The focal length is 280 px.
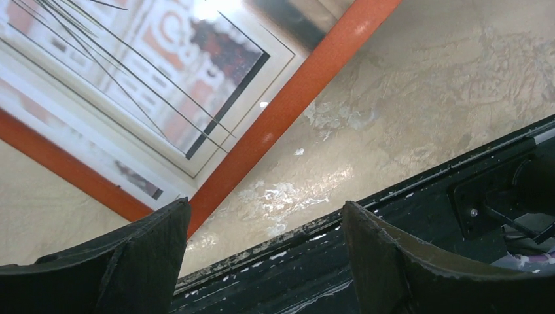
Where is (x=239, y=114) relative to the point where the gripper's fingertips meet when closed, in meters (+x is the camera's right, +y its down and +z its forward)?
(-0.030, -0.064, 0.100)

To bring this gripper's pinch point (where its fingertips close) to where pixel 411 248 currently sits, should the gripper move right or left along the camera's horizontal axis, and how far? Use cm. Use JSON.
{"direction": "right", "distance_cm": 4.7}

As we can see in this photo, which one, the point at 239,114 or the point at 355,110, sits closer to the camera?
the point at 239,114

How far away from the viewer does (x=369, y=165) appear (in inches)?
11.58

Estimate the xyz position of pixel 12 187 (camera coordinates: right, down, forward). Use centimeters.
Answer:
(-22.7, 2.3, 23.4)

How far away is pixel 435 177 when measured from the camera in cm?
31.2

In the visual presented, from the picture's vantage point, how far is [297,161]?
0.28 m

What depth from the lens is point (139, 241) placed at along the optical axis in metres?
0.09

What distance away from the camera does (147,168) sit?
9.80 inches

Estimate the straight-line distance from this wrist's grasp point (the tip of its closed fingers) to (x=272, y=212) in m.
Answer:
0.13

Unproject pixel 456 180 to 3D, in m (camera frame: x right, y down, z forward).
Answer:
(0.198, 0.023, 0.317)

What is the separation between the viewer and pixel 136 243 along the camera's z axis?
8.9 cm

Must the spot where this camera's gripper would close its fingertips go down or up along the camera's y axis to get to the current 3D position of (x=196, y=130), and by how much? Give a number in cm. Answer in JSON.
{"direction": "up", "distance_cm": 5.0}

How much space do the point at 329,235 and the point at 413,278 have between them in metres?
0.23

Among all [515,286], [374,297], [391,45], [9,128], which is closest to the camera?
[515,286]

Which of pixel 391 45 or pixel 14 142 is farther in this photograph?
pixel 391 45

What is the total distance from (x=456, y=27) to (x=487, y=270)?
32.1 cm

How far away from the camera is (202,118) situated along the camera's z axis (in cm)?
24.7

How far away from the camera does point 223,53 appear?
0.785 ft

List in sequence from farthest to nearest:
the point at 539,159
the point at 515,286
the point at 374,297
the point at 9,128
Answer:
the point at 539,159, the point at 9,128, the point at 374,297, the point at 515,286

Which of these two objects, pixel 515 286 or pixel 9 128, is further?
pixel 9 128

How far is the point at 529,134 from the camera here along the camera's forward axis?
330mm

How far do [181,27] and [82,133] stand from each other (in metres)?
0.12

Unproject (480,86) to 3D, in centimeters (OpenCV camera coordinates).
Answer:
(22.1, -8.2, 31.0)

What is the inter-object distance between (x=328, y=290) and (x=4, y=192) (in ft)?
1.02

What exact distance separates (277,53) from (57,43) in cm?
18.1
